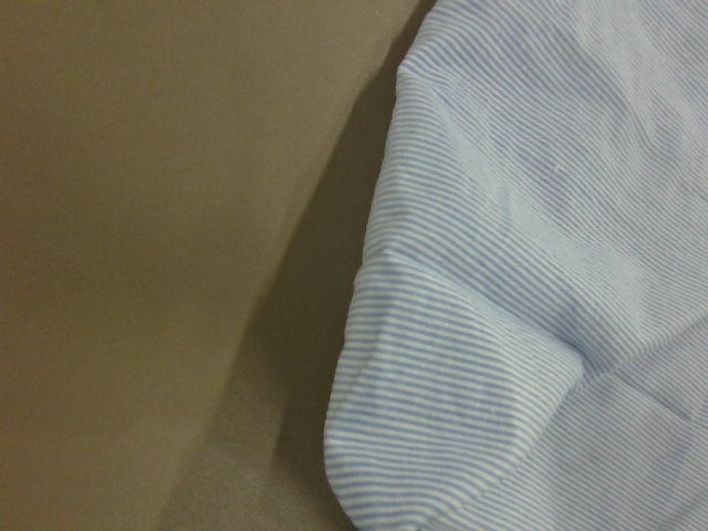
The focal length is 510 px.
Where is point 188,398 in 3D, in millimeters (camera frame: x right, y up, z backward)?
(-51, -40, -157)

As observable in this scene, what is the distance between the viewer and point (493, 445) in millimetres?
154

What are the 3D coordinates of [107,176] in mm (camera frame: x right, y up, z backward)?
(-70, 26, -146)

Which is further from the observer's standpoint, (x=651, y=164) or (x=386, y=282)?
(x=651, y=164)

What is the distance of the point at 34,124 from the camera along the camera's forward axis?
0.454ft

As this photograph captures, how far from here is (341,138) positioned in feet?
0.57

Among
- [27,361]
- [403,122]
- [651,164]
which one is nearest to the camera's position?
[27,361]

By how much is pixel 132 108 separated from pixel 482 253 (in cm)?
11.6

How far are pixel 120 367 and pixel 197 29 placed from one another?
0.10m

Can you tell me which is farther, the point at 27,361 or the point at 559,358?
the point at 559,358

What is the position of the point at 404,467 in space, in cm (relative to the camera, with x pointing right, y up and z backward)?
(1.5, -5.9, -15.3)

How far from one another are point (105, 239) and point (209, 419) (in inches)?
2.46

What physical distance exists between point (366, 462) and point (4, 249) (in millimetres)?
117

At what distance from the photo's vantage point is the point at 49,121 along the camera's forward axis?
14.0 centimetres

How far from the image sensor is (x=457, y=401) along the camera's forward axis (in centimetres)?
15.5

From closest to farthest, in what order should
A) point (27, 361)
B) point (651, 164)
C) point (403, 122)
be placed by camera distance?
1. point (27, 361)
2. point (403, 122)
3. point (651, 164)

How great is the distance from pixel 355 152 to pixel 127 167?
0.237 ft

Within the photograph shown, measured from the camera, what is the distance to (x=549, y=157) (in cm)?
19.1

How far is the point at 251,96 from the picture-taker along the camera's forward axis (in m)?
0.16

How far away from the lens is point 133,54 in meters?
0.15

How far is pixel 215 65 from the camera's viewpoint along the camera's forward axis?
0.16m

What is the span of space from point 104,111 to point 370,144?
83 mm

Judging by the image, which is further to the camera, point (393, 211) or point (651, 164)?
point (651, 164)
